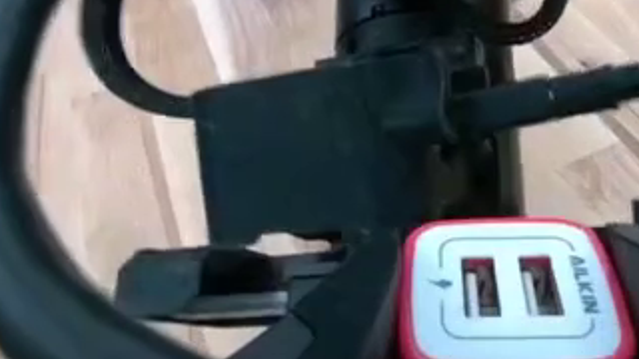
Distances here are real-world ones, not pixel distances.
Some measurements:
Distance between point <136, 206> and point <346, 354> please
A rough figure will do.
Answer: The 3D distance between point <136, 206> and point <346, 354> comes to 302mm.
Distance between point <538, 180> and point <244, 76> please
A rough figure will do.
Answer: The 3D distance between point <538, 180> and point <244, 76> comes to 191mm.
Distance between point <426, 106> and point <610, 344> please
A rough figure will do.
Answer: The 3D distance between point <426, 106> and point <610, 344> comes to 59mm.
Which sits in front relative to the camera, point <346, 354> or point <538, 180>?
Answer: Of point <538, 180> and point <346, 354>, the one nearer the lens is point <346, 354>.
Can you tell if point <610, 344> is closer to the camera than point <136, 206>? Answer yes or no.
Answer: Yes.
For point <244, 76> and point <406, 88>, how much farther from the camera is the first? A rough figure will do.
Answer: Seen from the camera, point <244, 76> lies further off than point <406, 88> by about 281mm.
